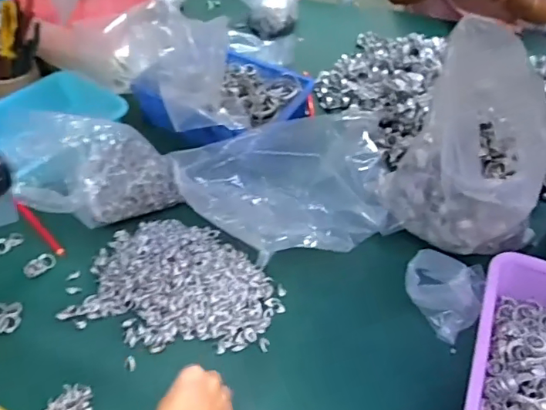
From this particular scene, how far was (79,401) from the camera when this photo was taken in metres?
0.63

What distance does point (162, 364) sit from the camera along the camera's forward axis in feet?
2.20

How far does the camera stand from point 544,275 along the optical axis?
2.311ft

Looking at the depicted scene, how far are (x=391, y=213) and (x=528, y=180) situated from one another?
24.2 cm

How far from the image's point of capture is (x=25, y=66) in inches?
37.57

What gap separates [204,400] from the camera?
20.65 inches

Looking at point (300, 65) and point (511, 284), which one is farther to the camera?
point (300, 65)

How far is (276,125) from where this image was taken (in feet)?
2.83

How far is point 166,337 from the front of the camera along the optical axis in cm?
68.9

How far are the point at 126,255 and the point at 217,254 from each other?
5.24 inches

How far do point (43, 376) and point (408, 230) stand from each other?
544mm

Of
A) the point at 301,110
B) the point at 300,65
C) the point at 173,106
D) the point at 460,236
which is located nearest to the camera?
the point at 460,236

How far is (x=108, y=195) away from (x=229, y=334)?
289 mm

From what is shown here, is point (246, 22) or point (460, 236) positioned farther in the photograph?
point (246, 22)

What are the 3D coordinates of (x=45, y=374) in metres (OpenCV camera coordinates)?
(-0.286, 0.214, 0.652)

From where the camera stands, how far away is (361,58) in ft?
3.47

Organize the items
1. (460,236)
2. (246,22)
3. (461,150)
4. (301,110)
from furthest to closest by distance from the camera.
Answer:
(246,22) → (301,110) → (460,236) → (461,150)

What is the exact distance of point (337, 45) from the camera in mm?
1398

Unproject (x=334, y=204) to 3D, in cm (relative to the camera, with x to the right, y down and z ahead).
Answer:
(9.9, -0.1, 83.9)

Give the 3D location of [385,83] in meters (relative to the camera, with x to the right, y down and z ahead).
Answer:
(0.212, -0.228, 0.975)

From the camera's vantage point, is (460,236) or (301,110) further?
(301,110)

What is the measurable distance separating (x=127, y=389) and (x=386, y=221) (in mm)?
429

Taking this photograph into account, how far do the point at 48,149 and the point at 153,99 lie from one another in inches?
7.45
